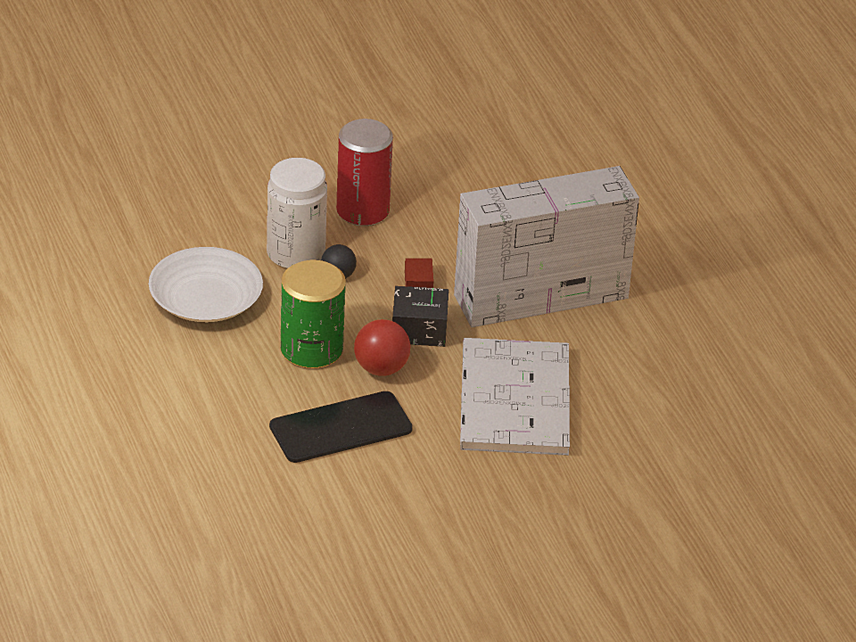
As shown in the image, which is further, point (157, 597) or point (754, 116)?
point (754, 116)

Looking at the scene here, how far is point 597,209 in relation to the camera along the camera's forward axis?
151.92 inches

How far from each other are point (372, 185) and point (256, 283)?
200 millimetres

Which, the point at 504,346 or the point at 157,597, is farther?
the point at 504,346

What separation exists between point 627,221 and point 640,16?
0.613 m

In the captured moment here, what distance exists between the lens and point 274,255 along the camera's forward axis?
397.6 centimetres

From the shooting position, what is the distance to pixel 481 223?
3.817m

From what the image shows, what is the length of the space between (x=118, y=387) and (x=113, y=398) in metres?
0.019

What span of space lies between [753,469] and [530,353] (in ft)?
1.000

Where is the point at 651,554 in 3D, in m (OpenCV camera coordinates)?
(0.247, 0.258, 3.635)

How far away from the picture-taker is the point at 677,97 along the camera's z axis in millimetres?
4286

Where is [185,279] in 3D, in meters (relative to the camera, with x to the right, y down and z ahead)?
(-0.292, -0.050, 3.952)

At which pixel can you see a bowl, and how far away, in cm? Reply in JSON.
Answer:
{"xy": [205, 283], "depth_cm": 395.0}

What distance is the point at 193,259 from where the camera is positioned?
3.963 m

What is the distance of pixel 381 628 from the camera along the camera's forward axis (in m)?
3.530

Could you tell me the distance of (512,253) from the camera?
3.860m

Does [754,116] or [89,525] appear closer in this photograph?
[89,525]

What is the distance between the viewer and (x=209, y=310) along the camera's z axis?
3.912 meters
